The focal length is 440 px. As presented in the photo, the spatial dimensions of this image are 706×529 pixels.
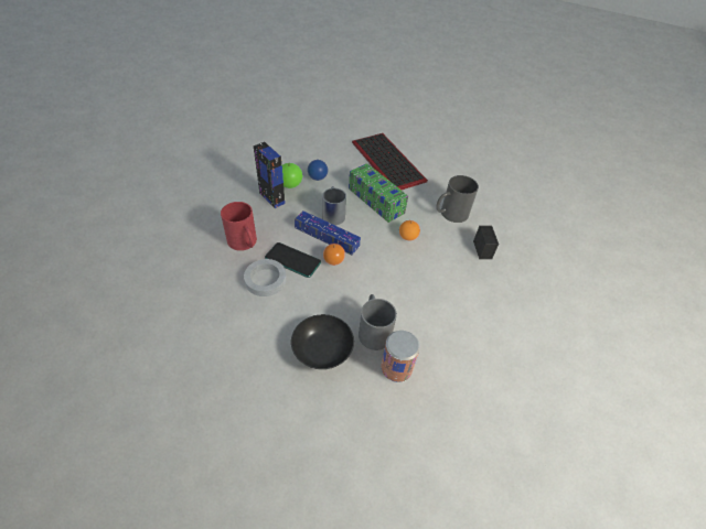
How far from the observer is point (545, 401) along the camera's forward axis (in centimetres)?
99.8

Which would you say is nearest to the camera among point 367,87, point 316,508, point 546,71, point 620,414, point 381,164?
point 316,508

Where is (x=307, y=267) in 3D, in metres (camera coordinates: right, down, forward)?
(-0.125, 0.008, 1.207)

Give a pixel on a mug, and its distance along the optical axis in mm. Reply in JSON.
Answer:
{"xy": [333, 209], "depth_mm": 1284}

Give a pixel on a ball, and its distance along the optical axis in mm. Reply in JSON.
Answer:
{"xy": [317, 170], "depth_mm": 1413}

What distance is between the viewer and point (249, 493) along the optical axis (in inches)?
33.23

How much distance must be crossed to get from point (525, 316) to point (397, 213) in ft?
1.548

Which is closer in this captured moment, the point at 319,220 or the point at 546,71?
the point at 319,220

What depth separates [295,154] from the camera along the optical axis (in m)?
1.550

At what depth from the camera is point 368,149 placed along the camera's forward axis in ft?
5.144

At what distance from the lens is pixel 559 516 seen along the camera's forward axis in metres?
0.847

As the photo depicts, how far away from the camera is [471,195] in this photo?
1.290m

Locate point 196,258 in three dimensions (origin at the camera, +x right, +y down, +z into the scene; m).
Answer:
(-0.429, -0.017, 1.217)

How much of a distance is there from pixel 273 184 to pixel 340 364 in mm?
587

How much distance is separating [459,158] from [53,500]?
57.59 inches

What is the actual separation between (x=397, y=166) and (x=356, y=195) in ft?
0.651

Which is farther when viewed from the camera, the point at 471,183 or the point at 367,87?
the point at 367,87

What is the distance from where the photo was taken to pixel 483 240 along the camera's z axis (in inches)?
48.59

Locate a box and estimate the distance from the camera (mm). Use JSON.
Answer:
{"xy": [327, 231], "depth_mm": 1256}

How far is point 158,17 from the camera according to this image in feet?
7.356
